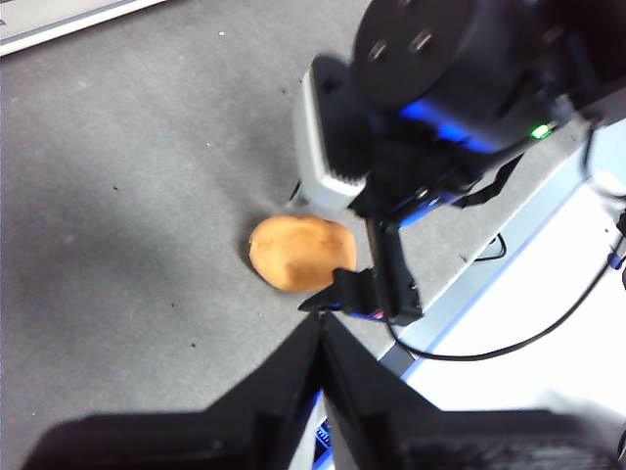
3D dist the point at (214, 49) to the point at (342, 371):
43.4 cm
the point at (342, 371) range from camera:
9.2 cm
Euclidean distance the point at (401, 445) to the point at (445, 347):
39.0 cm
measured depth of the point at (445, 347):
41.8 cm
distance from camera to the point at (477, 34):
14.8 cm
